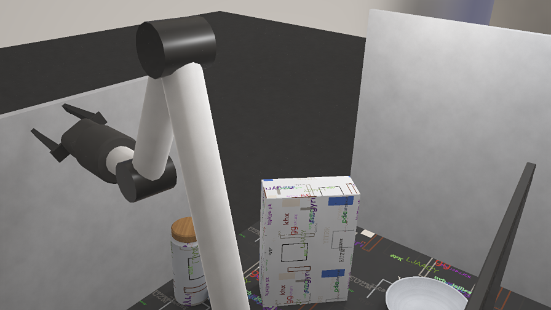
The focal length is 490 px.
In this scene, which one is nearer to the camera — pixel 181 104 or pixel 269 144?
pixel 181 104

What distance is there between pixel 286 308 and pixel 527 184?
0.54 metres

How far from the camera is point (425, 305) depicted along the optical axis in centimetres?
86.9

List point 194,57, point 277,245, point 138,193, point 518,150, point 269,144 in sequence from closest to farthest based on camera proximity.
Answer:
point 194,57 < point 138,193 < point 277,245 < point 518,150 < point 269,144

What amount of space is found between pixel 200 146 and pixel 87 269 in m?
0.85

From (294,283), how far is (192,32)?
1.709ft

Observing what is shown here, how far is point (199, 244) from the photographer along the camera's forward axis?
0.52 metres

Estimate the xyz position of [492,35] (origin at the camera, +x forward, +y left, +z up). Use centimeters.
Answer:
(108.8, -48.4, 26.6)

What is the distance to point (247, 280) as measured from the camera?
3.010ft

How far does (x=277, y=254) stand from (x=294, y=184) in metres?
0.12

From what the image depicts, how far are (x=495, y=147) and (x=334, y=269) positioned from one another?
1.885 feet

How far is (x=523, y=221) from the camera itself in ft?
3.88

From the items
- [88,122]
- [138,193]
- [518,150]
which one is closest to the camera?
[138,193]

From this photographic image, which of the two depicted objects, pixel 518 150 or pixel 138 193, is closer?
pixel 138 193

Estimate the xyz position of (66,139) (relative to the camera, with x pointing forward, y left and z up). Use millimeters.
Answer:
(725, 311, 22)

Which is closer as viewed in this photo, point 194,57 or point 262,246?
point 194,57

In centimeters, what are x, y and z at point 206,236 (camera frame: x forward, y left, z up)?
(50.6, 7.2, -8.4)

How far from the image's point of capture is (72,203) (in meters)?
1.10

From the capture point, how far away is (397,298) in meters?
0.87

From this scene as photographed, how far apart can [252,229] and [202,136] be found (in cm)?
61.2

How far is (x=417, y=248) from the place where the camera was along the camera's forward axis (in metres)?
1.40

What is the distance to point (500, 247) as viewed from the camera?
32.9 centimetres

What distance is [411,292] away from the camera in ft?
2.92
